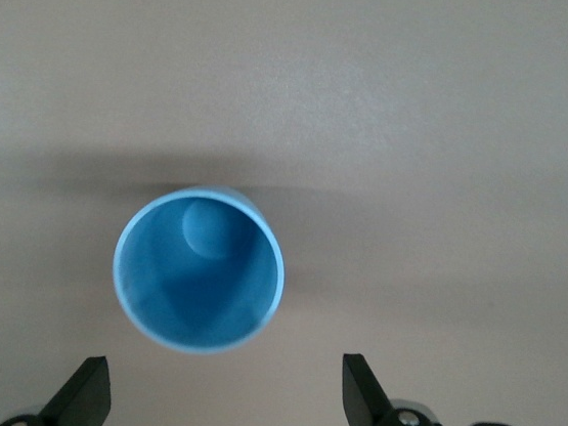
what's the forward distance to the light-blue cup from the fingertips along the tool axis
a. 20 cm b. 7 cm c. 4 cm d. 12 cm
d
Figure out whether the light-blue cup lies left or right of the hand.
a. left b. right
a
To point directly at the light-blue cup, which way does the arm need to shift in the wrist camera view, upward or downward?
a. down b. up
b
